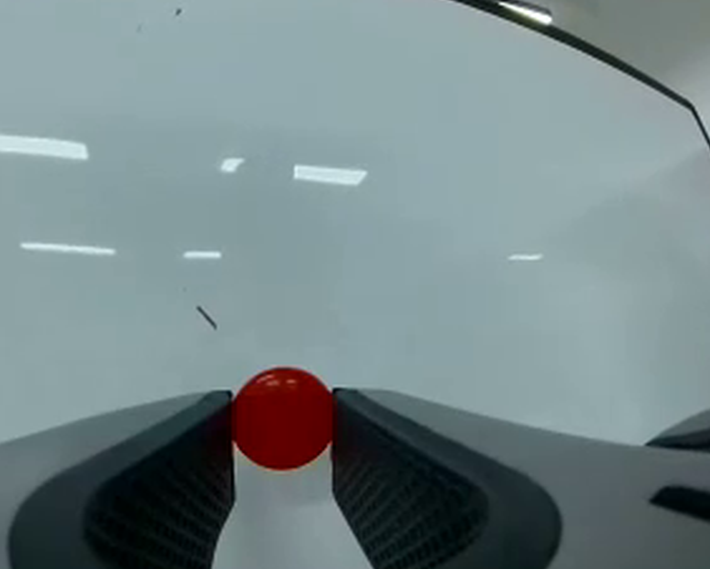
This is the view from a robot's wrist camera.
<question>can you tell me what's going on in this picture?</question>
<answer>a gripper with two dark fingers is holding a shiny red round thing between its tips. behind it is a glossy pale board with bright light reflections and a few small dark marks, and a dark edge shows at the top right.</answer>
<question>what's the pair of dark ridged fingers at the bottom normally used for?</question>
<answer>gripping and holding things</answer>
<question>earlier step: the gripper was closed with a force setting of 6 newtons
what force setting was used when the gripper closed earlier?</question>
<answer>it was set to 6 newtons.</answer>
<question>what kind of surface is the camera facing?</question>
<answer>it's a smooth, shiny, pale surface that looks like a whiteboard.</answer>
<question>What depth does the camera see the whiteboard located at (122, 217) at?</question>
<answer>Roughly 13.0 cm.</answer>
